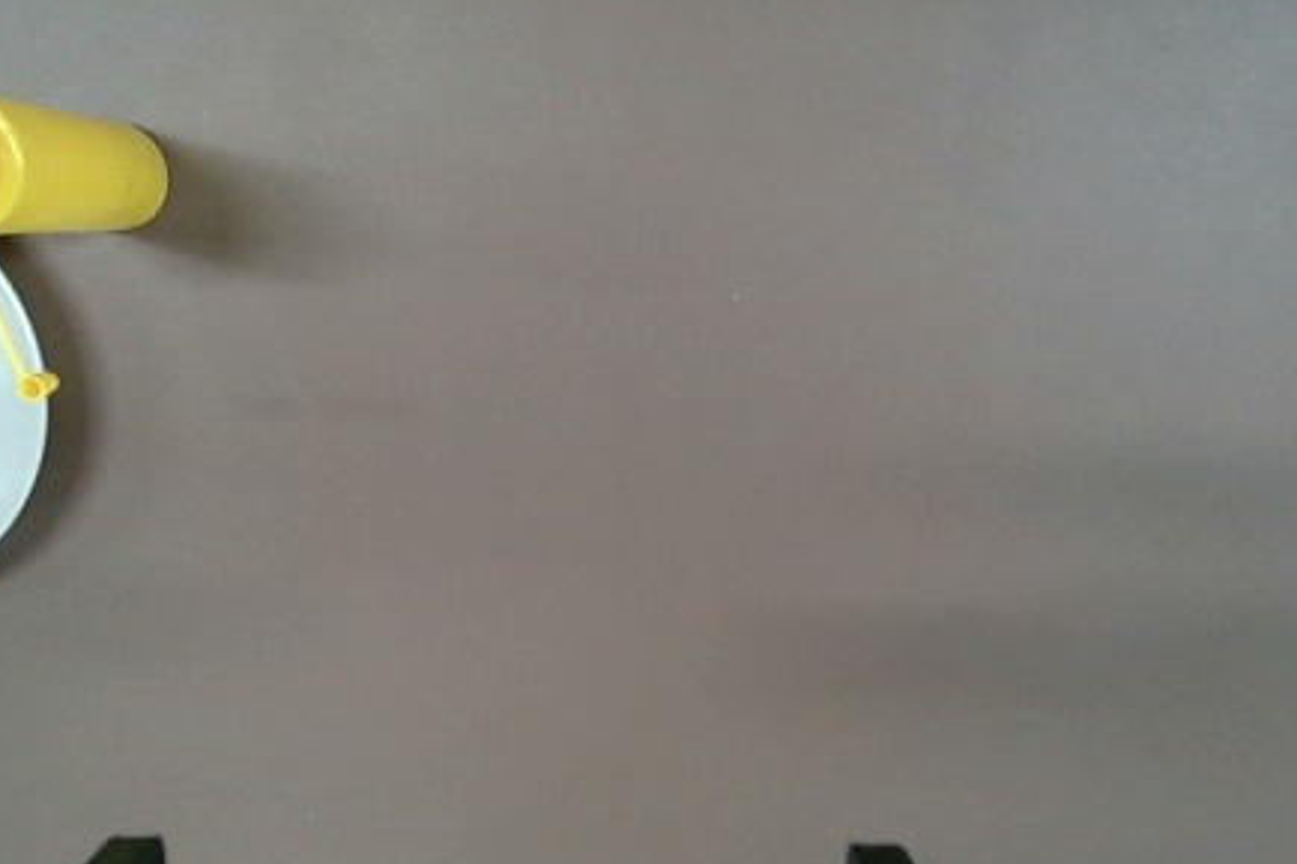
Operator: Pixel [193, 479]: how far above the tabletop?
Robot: 0.0 cm
